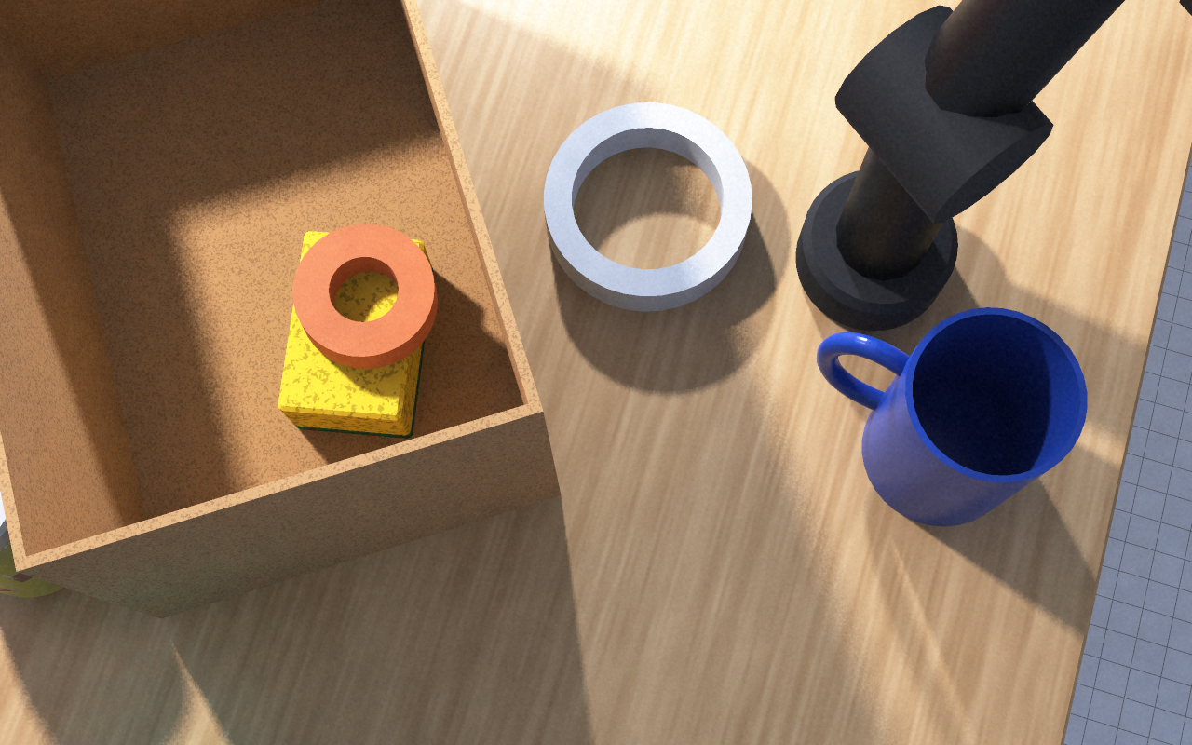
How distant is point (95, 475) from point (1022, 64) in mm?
423

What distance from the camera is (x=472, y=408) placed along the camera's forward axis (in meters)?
0.703

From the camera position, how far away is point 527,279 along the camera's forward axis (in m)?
0.724

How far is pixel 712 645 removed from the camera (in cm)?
67.4

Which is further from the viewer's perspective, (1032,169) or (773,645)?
(1032,169)

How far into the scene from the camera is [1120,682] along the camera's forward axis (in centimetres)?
150.8

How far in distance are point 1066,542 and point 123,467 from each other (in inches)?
17.84

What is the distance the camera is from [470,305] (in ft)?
2.354

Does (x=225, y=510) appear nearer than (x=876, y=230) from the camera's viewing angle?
Yes

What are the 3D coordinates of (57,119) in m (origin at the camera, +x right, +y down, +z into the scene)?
(-0.283, -0.133, 0.749)

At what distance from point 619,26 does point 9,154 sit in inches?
12.35

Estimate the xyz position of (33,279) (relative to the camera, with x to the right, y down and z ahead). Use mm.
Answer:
(-248, -41, 627)

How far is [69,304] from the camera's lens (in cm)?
67.1

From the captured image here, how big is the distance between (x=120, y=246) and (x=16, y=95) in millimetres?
88

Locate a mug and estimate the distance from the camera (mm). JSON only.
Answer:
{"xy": [969, 409], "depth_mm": 698}

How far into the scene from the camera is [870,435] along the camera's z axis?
675 millimetres

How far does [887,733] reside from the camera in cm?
66.2

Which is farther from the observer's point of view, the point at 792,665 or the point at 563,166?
the point at 563,166
